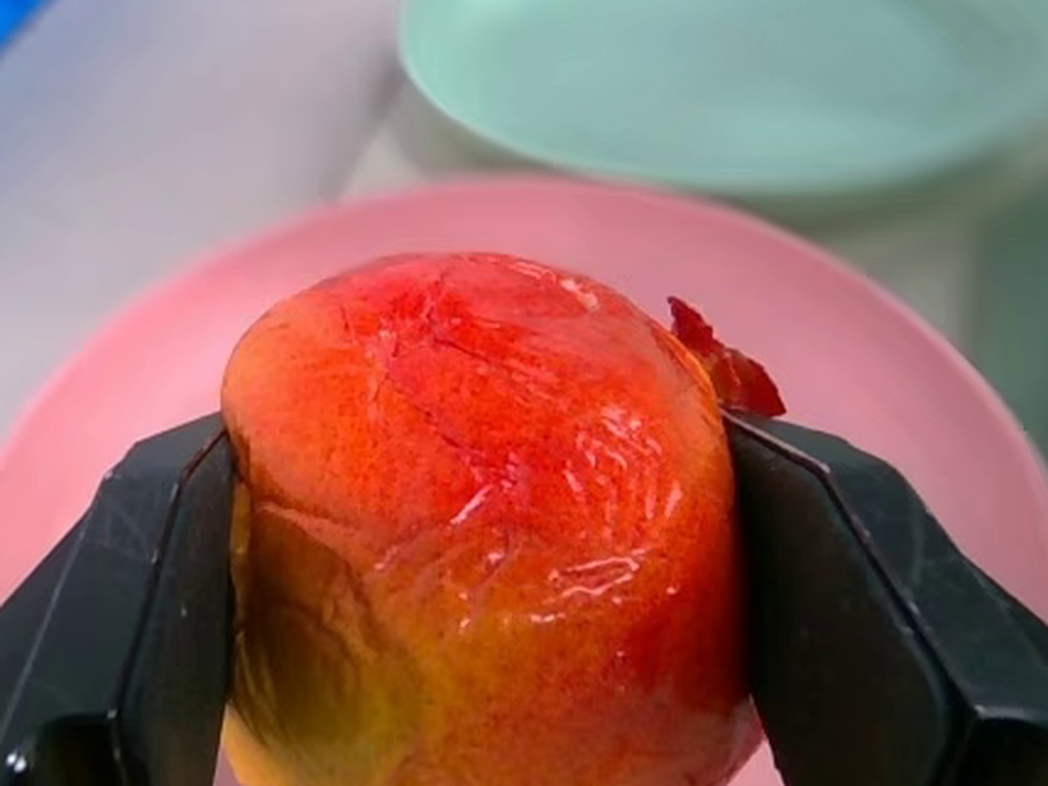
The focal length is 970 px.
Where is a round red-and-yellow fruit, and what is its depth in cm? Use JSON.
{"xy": [483, 564], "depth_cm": 7.9}
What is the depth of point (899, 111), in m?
0.262
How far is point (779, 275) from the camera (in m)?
0.207
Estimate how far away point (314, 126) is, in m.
0.322
